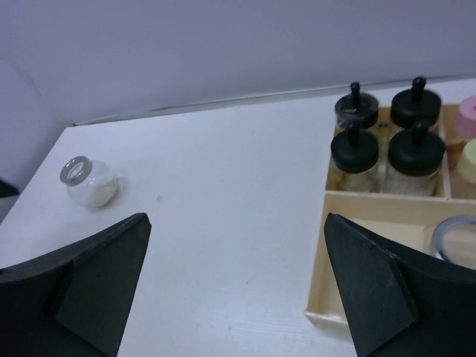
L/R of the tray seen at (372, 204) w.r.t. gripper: Right
